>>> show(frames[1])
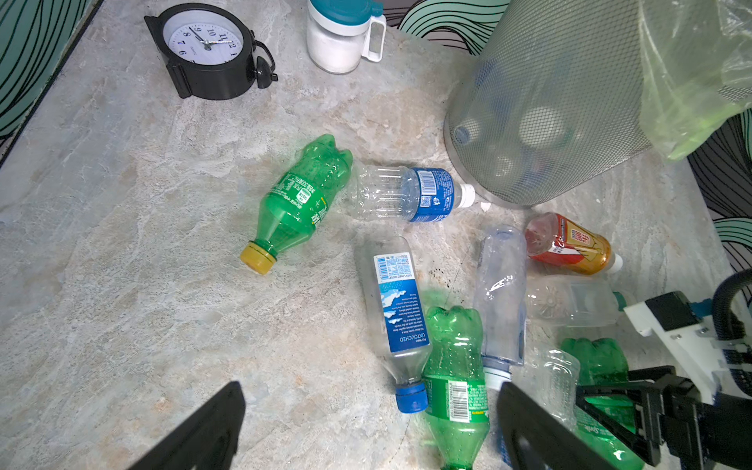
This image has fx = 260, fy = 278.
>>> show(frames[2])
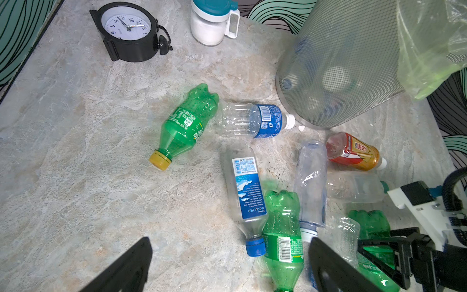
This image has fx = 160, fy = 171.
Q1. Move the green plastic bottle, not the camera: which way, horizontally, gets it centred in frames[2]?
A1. left

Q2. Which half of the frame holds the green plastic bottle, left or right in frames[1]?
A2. right

